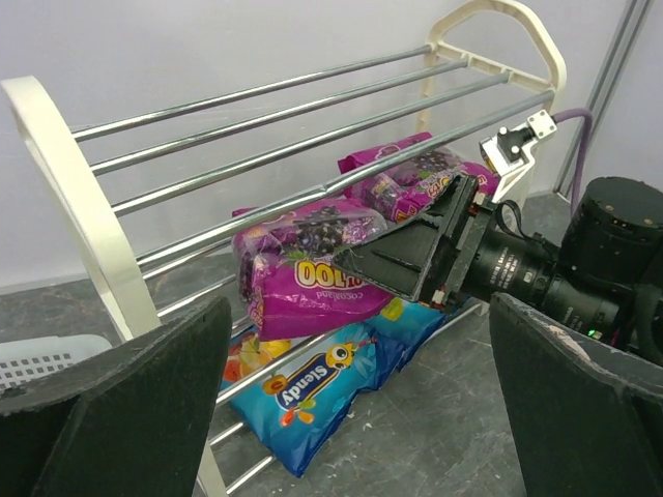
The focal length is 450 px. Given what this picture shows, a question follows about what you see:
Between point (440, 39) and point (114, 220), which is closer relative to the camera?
point (114, 220)

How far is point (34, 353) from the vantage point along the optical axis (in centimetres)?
50.8

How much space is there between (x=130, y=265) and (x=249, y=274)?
0.481ft

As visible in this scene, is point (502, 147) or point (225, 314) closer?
point (225, 314)

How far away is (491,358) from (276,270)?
39.1 centimetres

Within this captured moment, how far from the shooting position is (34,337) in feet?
2.138

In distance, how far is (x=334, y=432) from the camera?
19.26 inches

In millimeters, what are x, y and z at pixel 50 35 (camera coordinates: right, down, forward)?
(-332, -252, 552)

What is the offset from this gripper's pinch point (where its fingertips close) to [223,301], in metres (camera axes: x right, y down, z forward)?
(-0.043, -0.002, -0.005)

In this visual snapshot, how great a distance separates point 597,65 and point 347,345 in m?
0.703

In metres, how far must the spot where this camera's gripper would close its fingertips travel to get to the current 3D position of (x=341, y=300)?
0.232

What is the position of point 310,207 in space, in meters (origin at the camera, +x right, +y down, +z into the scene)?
(-0.020, -0.040, 0.443)

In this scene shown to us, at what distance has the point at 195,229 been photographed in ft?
2.563

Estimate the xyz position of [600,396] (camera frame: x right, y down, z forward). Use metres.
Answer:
(0.048, 0.026, 0.076)

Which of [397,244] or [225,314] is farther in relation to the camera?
[397,244]

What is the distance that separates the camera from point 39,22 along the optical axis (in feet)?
1.781

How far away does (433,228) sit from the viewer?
318 millimetres

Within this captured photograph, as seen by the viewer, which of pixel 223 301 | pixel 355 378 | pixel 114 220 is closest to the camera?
pixel 223 301

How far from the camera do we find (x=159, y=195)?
11.87 inches

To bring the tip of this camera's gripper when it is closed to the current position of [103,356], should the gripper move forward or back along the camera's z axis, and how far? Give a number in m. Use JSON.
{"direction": "back", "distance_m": 0.051}

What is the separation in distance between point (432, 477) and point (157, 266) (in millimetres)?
402

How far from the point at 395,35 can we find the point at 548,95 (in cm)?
30.5

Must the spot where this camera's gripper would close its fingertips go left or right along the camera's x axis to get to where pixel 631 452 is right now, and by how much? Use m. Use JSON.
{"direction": "right", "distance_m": 0.038}

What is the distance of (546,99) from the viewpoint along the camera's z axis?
444mm

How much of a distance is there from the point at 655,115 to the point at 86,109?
0.900 meters

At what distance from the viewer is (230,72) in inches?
25.03

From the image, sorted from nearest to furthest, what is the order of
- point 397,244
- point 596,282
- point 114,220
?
point 114,220, point 596,282, point 397,244
